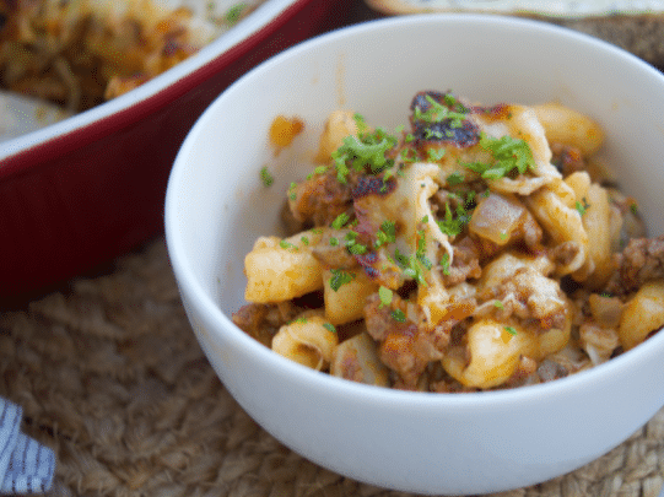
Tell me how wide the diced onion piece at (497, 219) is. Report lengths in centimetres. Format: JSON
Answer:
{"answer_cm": 1.2}
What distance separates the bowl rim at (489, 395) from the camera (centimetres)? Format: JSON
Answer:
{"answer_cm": 24.1}
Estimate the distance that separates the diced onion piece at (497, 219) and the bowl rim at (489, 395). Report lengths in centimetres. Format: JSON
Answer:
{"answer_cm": 5.7}
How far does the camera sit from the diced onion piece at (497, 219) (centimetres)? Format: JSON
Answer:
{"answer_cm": 28.2}
